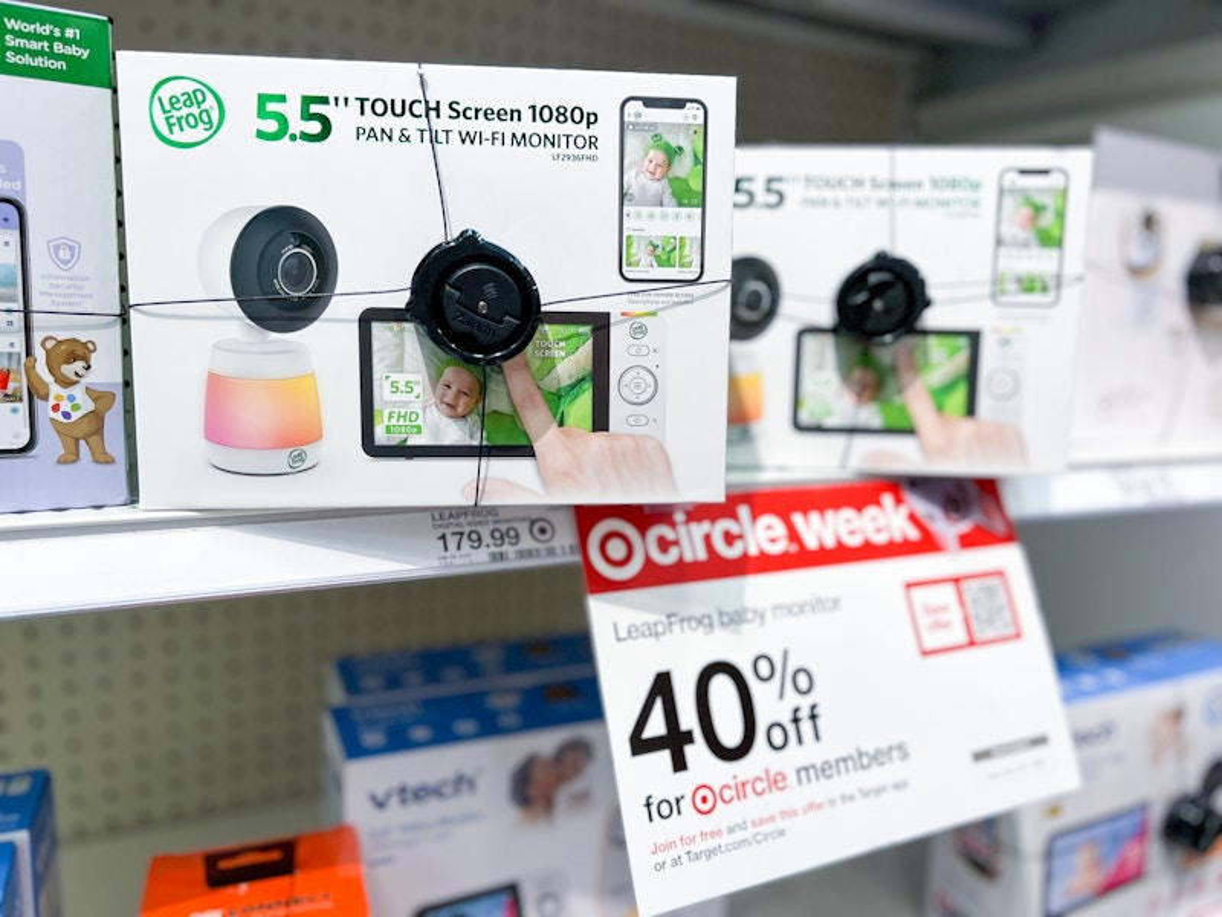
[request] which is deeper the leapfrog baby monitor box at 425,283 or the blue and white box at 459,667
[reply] blue and white box
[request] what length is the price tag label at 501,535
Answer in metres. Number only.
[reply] 0.062
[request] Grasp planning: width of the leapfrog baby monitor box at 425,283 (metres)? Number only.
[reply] 0.238
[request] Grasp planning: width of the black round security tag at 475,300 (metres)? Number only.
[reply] 0.053
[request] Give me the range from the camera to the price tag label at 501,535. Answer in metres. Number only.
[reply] 0.556
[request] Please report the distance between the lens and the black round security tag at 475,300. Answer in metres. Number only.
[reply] 0.495
